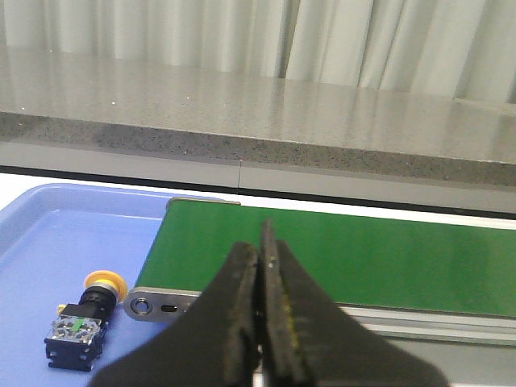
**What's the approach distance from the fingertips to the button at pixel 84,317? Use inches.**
6.2

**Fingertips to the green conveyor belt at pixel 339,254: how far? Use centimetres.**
26.0

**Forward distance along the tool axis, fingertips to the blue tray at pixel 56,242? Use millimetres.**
298

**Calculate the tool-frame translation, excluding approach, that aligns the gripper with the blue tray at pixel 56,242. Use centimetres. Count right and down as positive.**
(-22.0, 15.2)

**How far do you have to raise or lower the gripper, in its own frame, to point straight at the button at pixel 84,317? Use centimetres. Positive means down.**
13.9

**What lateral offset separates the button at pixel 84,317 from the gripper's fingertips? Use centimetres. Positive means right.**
-13.3

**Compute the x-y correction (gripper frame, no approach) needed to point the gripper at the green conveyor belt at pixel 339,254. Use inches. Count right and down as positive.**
(3.0, 4.8)

